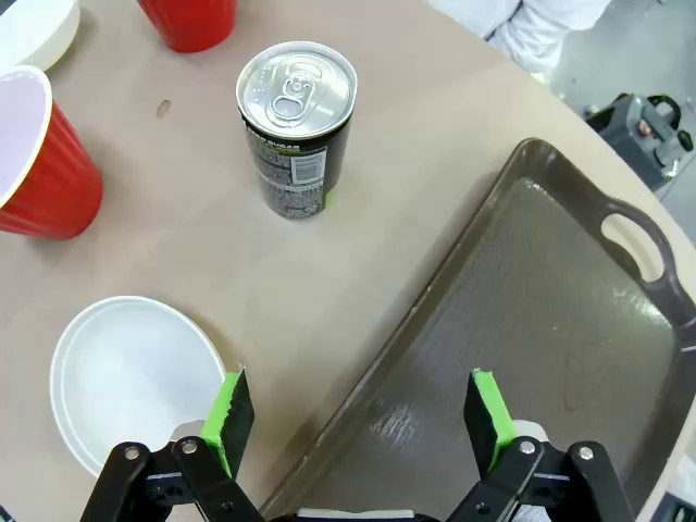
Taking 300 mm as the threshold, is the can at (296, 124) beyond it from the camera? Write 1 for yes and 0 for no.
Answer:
0
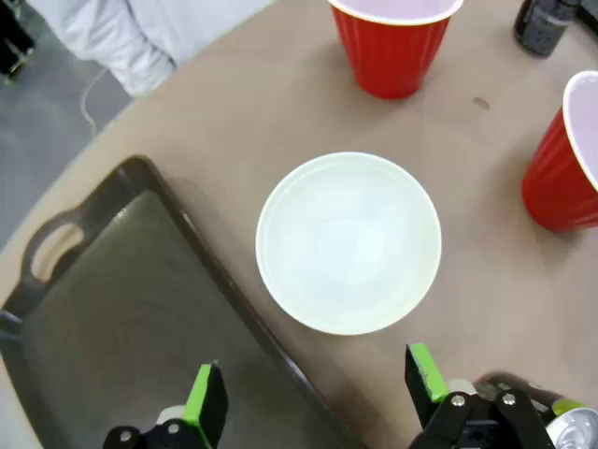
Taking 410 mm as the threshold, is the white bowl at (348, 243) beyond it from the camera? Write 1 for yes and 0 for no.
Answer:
0
